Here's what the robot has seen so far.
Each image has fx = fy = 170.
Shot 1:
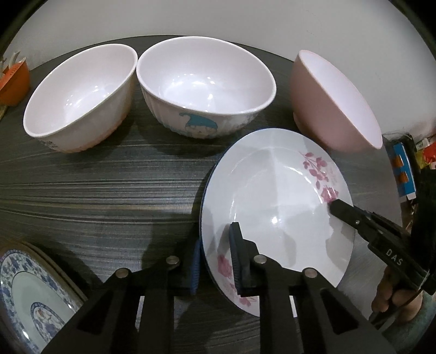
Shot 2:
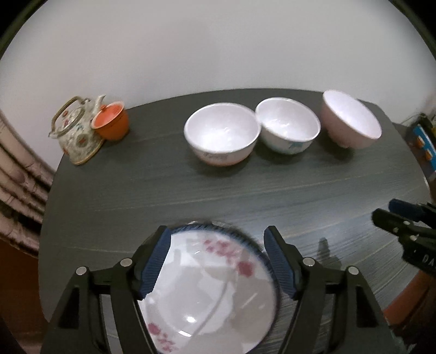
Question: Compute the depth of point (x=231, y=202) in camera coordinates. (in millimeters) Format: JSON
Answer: {"value_mm": 241}

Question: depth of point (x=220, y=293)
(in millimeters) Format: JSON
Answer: {"value_mm": 170}

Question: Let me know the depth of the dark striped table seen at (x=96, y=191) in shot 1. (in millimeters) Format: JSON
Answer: {"value_mm": 131}

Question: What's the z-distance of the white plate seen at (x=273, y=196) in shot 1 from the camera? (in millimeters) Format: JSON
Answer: {"value_mm": 158}

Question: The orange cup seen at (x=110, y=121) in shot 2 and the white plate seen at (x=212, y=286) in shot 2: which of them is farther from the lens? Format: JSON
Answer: {"value": "orange cup"}

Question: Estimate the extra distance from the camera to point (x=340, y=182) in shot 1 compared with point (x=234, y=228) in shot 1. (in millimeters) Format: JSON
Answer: {"value_mm": 54}

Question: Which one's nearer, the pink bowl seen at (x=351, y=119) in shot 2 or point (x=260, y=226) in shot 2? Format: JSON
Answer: {"value": "point (x=260, y=226) in shot 2"}

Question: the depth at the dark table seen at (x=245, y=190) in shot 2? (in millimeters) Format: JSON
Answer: {"value_mm": 248}

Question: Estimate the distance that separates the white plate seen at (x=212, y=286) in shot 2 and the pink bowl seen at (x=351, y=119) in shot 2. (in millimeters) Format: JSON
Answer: {"value_mm": 428}

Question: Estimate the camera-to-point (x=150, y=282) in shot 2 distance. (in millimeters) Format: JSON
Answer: {"value_mm": 73}

